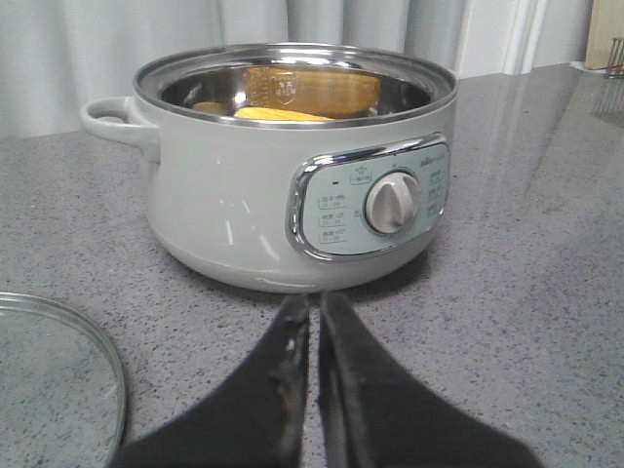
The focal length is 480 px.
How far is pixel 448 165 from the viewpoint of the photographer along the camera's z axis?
0.330 metres

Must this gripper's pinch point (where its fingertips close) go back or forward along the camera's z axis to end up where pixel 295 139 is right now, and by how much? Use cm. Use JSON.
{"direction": "forward", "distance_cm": 15.7}

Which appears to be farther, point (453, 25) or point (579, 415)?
point (453, 25)

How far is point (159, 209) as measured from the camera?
1.112 feet

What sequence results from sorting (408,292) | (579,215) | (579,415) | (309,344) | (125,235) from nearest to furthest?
(309,344), (579,415), (408,292), (125,235), (579,215)

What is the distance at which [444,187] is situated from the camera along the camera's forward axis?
1.097 feet

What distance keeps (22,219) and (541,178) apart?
547 millimetres

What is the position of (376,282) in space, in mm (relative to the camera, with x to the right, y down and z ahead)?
(50, 53, 378)

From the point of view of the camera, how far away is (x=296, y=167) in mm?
279

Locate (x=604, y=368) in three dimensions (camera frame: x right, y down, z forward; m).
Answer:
(0.187, 0.098, 0.311)

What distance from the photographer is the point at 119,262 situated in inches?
15.30

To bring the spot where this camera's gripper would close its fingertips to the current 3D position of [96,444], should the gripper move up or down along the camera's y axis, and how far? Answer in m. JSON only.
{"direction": "down", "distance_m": 0.086}

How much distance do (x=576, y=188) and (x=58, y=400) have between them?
535 millimetres

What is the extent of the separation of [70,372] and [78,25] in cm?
46.5

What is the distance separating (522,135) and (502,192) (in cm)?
20.8

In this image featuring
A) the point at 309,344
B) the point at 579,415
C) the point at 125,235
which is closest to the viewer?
the point at 309,344

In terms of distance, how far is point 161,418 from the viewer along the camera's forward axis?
10.46 inches

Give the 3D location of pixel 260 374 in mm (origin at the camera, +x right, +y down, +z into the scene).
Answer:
(-8, 25, 76)

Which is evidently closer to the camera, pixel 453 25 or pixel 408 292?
pixel 408 292

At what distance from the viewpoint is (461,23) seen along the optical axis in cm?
83.3

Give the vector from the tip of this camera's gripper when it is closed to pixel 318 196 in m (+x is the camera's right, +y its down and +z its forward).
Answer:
(0.004, -0.044, 0.167)

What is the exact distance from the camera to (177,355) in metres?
0.306

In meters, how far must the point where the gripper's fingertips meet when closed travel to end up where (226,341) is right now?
0.215

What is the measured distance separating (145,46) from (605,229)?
573mm

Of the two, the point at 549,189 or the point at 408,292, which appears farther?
the point at 549,189

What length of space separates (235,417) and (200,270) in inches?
11.25

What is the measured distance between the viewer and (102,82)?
0.634m
